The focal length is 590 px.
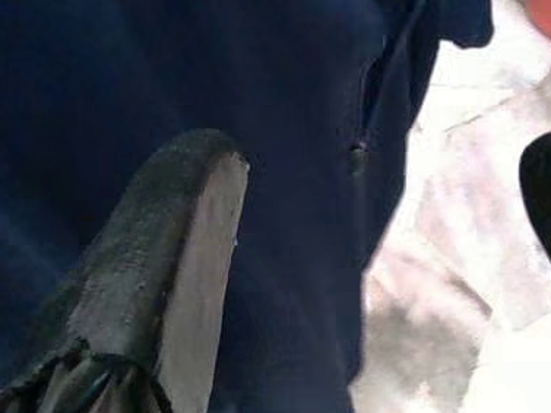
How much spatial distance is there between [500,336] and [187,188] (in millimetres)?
720

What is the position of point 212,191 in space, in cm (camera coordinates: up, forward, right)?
(0.2, 8.0, -0.8)

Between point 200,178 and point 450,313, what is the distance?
2.355 feet

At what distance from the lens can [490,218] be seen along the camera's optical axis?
2.603 feet

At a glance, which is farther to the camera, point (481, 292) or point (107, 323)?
point (481, 292)

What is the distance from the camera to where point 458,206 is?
812mm

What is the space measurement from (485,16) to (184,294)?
1.203 ft

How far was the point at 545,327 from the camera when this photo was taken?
712 mm

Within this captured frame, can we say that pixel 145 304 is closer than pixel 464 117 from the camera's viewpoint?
Yes

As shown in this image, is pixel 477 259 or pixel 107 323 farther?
pixel 477 259

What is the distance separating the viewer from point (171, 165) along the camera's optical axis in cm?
8.1

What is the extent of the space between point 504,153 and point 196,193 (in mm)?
840

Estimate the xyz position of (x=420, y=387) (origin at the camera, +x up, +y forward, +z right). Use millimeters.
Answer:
(-215, 710, 172)

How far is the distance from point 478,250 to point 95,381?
0.776 m

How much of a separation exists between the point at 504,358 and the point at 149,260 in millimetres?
724

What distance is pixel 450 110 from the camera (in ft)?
2.942

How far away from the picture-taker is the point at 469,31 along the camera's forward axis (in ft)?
1.227

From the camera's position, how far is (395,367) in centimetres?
72.7

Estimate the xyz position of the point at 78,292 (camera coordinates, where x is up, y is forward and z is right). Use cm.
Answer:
(-0.9, 6.3, -2.1)

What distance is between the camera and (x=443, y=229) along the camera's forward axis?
0.799 m

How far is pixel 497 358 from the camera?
707 millimetres
